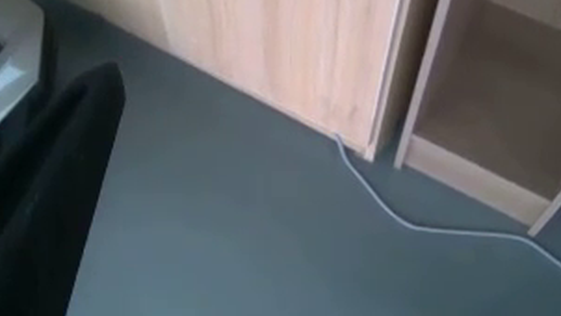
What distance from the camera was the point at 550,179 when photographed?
1013 mm

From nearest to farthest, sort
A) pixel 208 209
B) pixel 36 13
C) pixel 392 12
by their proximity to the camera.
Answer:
pixel 392 12, pixel 36 13, pixel 208 209

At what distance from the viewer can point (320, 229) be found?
110.3 cm

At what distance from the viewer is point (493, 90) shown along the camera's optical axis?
1.098m

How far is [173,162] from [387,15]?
1.760 feet

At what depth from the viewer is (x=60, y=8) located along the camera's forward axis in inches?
53.58

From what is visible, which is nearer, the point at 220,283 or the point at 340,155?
the point at 220,283

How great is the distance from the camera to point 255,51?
1.029 m

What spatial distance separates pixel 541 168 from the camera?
3.357 feet

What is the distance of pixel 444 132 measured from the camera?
106.1cm

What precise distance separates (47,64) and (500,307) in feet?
2.814

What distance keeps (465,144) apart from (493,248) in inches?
7.60

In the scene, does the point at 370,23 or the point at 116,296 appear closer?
the point at 370,23

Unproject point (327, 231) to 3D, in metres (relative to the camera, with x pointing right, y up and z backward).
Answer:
(0.083, -0.129, -1.101)

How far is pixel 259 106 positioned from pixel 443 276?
472 mm

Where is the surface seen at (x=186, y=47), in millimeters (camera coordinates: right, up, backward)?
(-176, 206, -1143)

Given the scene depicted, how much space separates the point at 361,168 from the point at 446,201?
0.167 metres

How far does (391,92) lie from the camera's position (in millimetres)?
952

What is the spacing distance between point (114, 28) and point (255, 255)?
0.605 m

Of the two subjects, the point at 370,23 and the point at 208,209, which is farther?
the point at 208,209

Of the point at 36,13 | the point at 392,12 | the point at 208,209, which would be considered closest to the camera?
the point at 392,12

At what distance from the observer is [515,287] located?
105.4 cm

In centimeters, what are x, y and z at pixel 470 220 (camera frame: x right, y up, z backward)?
(34.2, -11.2, -111.0)
